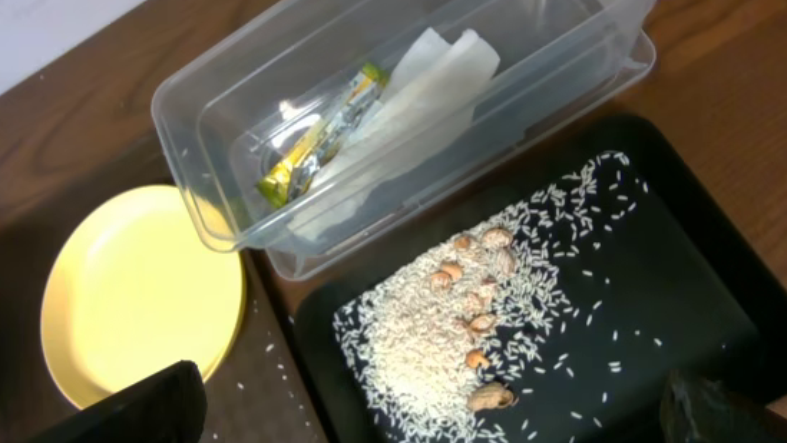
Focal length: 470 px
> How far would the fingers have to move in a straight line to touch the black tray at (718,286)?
The gap is 27.4 cm.
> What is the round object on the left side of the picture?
A yellow plate
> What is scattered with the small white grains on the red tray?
The tray is black, not red, and small brownish nut-like pieces are mixed with the white grains.
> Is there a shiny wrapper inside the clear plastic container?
Yes, a shiny yellow and silver wrapper is inside the clear container.
